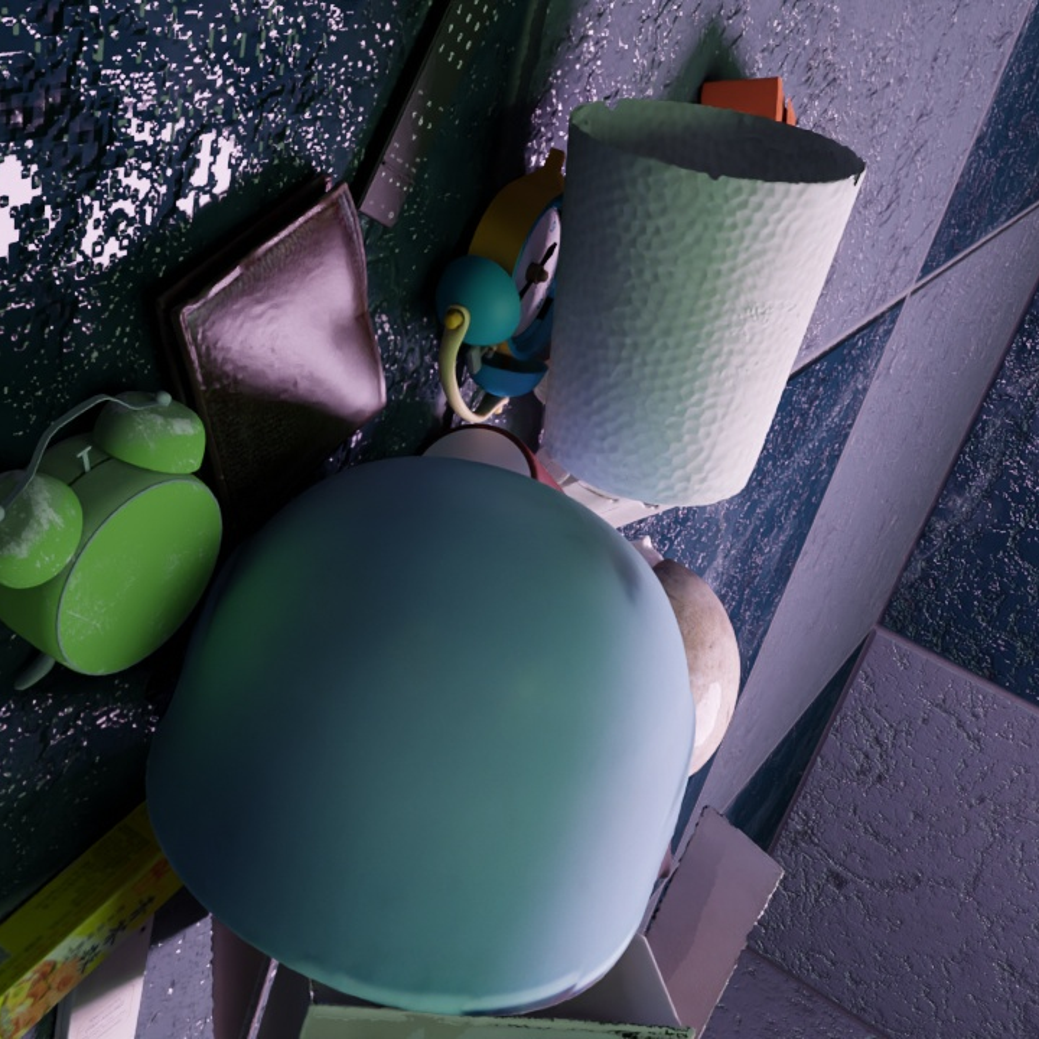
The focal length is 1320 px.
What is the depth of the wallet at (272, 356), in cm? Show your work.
Edges: (325, 177), (232, 535)
Real span ≈ 14.5 cm
Span in the image = √((325 - 232)² + (535 - 177)²) = 370 px
Distance from the camera = focal length × real span / span in the image = 1320 × 14.5 / 370 = 51.7 cm
